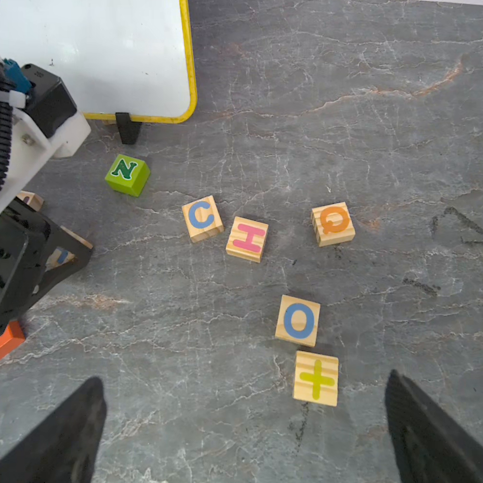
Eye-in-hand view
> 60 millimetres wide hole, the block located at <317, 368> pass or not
yes
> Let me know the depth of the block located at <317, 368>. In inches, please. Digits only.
9.1
